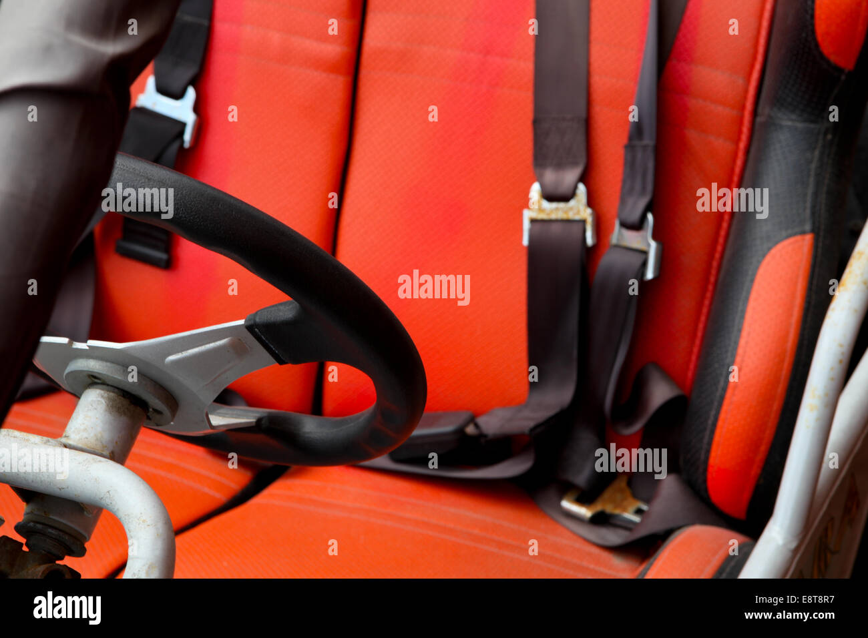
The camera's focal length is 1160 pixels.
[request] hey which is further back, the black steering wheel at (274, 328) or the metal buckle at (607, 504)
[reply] the metal buckle
